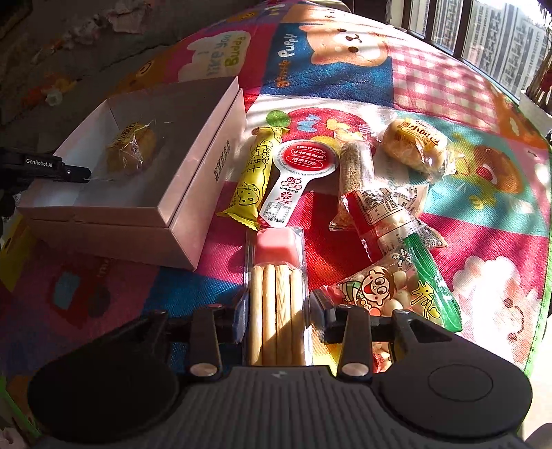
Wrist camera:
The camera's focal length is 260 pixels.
**Question:** Could you figure out which of the play mat seen at (451, 240) and pixel (284, 291) is farther away?
**Answer:** the play mat seen at (451, 240)

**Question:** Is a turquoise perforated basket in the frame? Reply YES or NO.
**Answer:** NO

**Question:** Locate a biscuit-stick pack with one point.
**Answer:** (276, 297)

